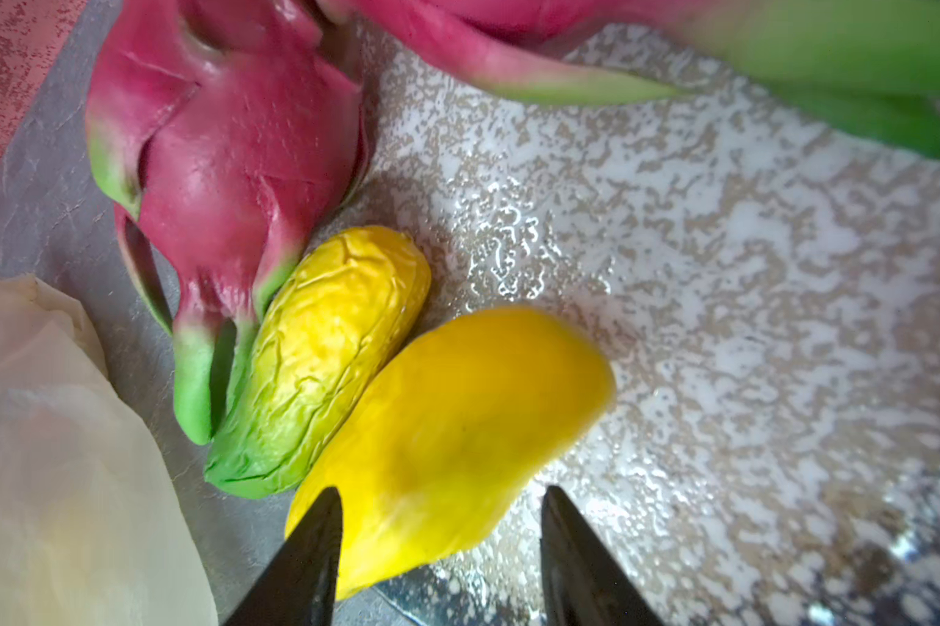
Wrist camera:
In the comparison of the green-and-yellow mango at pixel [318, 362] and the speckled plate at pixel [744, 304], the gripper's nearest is the green-and-yellow mango.
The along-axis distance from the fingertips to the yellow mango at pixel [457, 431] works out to 17 mm.
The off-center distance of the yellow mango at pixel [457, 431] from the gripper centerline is 5 mm to the right.
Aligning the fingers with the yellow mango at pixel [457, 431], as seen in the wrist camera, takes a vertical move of 8 mm up.
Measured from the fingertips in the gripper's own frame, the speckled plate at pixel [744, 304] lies 87 mm to the right, 31 mm up and 40 mm forward.
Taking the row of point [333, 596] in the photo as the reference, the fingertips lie above it.
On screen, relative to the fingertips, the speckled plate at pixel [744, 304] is higher.
